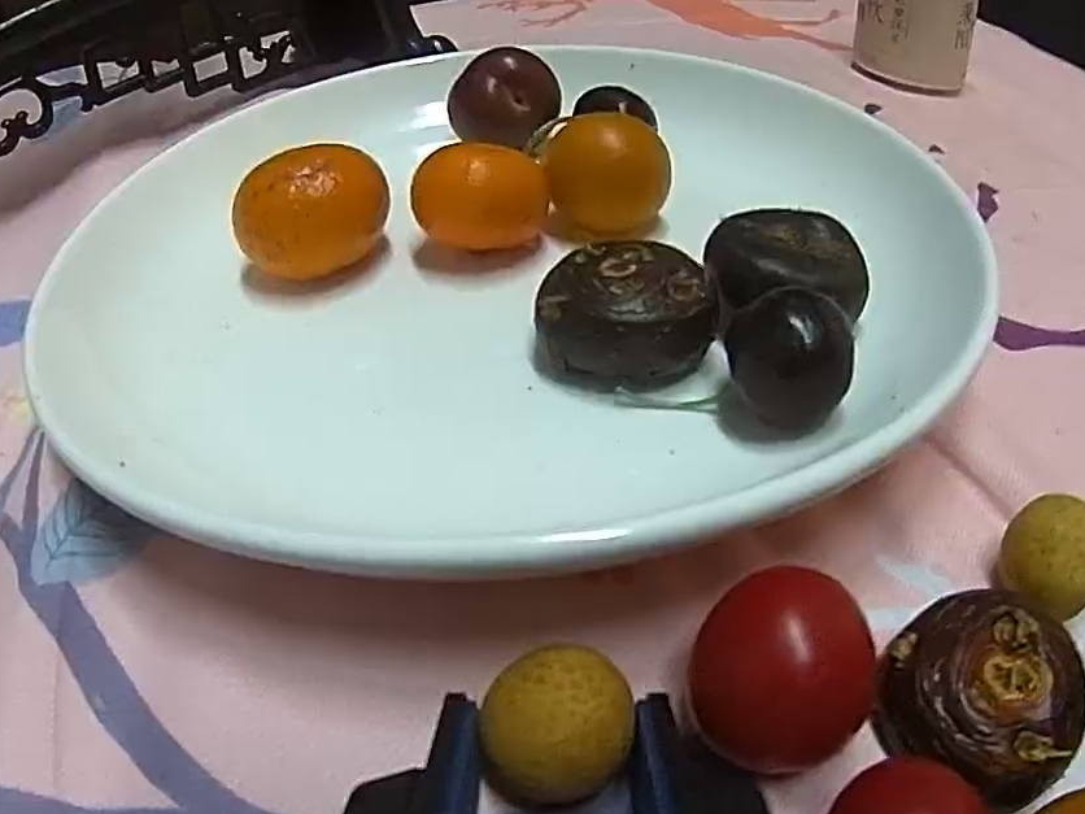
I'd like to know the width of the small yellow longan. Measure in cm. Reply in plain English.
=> 2.3cm, roughly.
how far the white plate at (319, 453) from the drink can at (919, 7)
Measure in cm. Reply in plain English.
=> Straight line: 36.5cm.
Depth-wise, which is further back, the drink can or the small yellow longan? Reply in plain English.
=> The drink can sits farther back.
